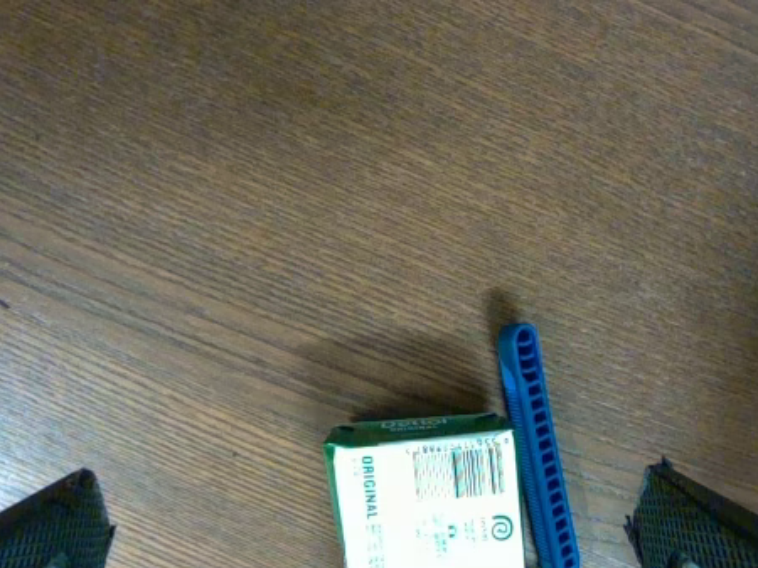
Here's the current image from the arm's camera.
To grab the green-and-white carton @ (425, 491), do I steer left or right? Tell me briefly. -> Going by the photo, right.
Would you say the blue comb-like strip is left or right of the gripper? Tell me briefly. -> Right for the blue comb-like strip.
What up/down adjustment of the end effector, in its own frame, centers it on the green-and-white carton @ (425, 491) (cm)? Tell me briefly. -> Move 4.3 cm down.
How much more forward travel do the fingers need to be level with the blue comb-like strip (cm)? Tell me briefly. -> 8.1 cm forward.
